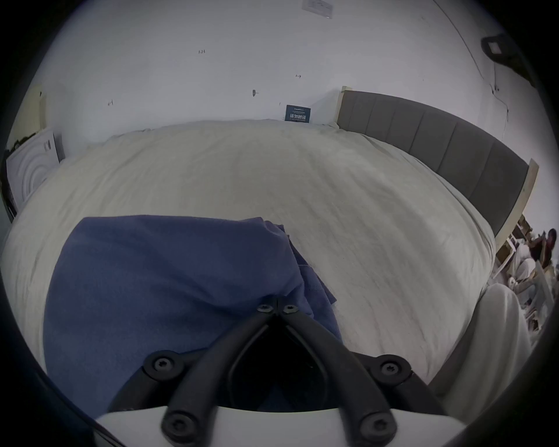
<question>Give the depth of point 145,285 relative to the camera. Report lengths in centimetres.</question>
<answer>Around 8.4 centimetres</answer>
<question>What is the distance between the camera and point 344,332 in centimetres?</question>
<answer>Around 10.4 centimetres</answer>
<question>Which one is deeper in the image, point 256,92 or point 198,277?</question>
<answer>Point 256,92</answer>
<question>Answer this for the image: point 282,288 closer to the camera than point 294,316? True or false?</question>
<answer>False</answer>
